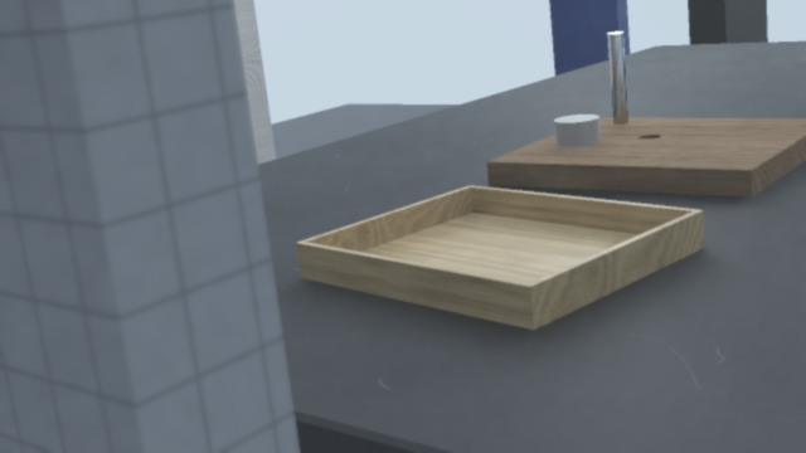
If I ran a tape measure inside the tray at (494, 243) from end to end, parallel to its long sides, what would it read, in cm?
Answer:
13.3
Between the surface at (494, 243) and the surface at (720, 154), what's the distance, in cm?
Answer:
16.1
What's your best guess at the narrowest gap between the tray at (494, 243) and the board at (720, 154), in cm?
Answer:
6.6
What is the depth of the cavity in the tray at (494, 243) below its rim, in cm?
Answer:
1.4
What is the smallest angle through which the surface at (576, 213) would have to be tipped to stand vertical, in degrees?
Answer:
0
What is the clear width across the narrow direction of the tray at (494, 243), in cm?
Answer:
11.1
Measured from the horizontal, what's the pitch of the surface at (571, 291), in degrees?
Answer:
90
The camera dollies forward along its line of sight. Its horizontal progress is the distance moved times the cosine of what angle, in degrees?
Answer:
14
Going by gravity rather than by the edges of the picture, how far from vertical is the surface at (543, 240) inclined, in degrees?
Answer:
90
